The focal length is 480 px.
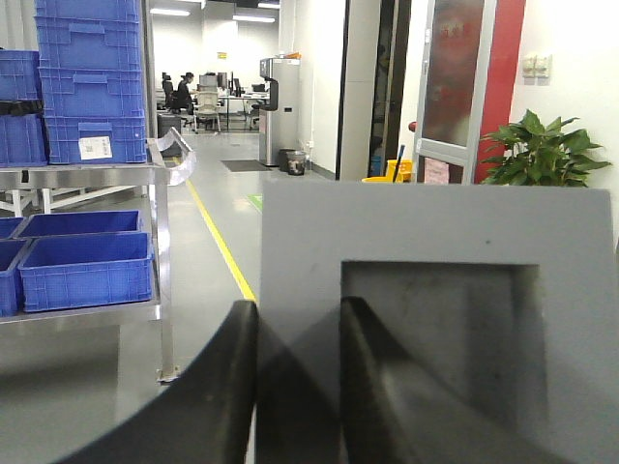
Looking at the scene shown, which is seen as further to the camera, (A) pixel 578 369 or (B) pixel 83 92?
(B) pixel 83 92

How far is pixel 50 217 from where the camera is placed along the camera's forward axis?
2080mm

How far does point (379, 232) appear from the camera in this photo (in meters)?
0.113

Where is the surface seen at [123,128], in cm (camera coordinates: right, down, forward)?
(-59.4, -27.9, 164.2)

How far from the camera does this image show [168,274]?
164.0 centimetres

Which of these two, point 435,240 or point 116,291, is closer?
point 435,240

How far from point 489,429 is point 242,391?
1.63 inches

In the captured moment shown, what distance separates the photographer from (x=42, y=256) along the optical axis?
179.4 centimetres

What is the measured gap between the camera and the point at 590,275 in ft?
0.383

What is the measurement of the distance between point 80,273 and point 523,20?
262.2cm

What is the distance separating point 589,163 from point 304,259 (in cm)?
267.3

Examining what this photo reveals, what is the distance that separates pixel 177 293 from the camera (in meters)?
2.595

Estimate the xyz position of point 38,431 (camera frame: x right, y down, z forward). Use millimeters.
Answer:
(-854, 732, 1590)

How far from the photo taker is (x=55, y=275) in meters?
1.593

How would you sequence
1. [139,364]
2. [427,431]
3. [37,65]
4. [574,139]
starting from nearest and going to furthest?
[427,431] < [37,65] < [139,364] < [574,139]

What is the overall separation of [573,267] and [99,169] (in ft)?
4.995

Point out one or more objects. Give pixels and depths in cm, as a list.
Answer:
- potted plant (545, 154): 237.4 cm

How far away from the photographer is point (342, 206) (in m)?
0.112
